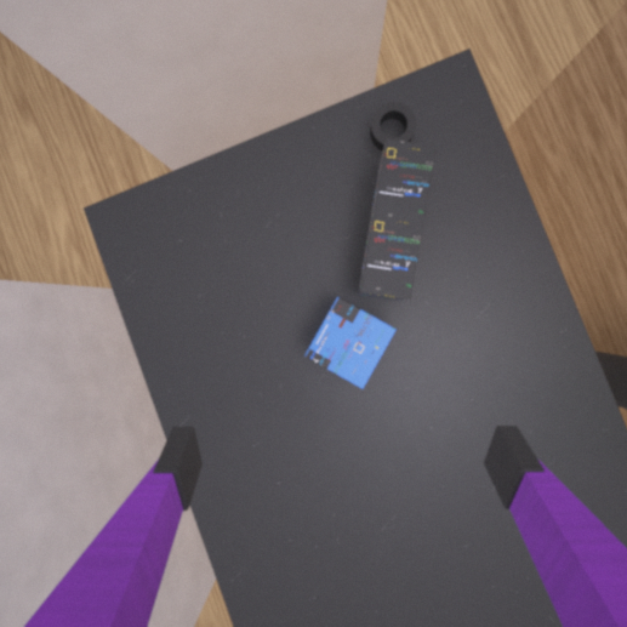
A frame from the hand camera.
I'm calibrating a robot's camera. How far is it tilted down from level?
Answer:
Approximately 85°
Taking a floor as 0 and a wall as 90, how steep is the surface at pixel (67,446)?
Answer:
Approximately 90°
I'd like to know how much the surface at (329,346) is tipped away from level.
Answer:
Approximately 0°
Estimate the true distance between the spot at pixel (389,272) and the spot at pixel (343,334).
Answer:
Approximately 0.08 m
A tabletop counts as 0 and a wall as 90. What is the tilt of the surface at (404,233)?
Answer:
Approximately 0°
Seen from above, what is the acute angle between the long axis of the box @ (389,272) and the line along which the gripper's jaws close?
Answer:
Approximately 81°
